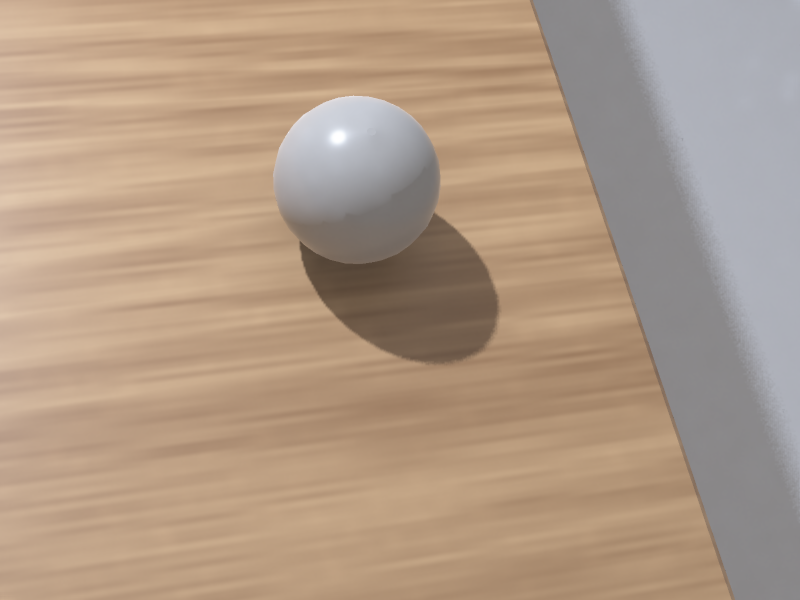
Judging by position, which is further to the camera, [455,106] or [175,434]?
[455,106]

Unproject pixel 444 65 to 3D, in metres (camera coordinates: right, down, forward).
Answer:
(0.013, -0.068, 0.450)

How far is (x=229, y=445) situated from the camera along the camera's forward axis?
379 mm

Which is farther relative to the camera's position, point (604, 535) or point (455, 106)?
point (455, 106)

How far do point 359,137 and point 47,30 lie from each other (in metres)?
0.107

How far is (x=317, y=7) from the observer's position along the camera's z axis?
0.452 meters

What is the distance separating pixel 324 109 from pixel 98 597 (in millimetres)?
130

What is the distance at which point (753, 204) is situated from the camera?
50.64 inches

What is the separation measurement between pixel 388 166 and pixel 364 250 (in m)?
0.023

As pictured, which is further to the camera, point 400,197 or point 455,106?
point 455,106

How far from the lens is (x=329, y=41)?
1.465 feet

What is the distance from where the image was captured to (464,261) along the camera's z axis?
0.418 meters

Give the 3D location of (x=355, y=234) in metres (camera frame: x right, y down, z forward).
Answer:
(-0.011, -0.016, 0.383)

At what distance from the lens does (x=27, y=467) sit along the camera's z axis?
0.367 m

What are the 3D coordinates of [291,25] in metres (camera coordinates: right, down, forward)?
(-0.031, -0.079, 0.447)

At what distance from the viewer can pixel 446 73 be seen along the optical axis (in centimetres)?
44.9

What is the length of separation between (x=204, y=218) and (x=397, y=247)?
54 millimetres

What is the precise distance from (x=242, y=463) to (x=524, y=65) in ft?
0.502

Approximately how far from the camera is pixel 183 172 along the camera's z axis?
1.363 ft

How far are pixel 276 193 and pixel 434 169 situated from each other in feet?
0.132

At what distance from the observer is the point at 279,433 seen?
383 millimetres
